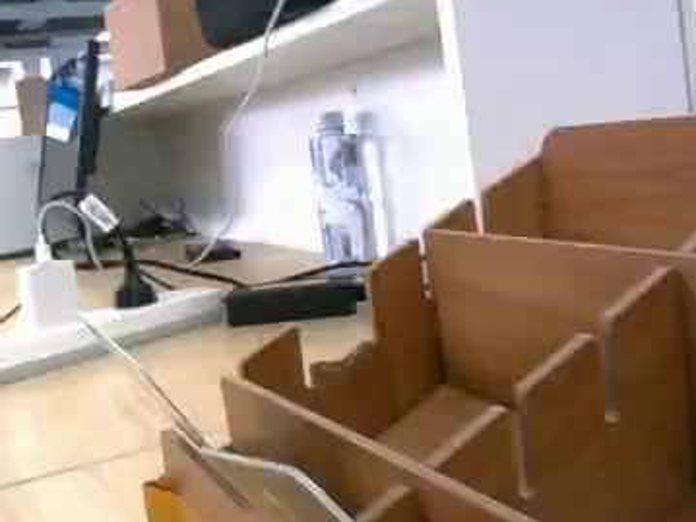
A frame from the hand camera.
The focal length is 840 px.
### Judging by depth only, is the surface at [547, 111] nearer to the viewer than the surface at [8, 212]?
Yes

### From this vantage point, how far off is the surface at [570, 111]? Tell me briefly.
Measured from the camera, the surface at [570, 111] is 52.8 cm away.

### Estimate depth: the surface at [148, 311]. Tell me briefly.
The surface at [148, 311] sits 66.8 cm from the camera.

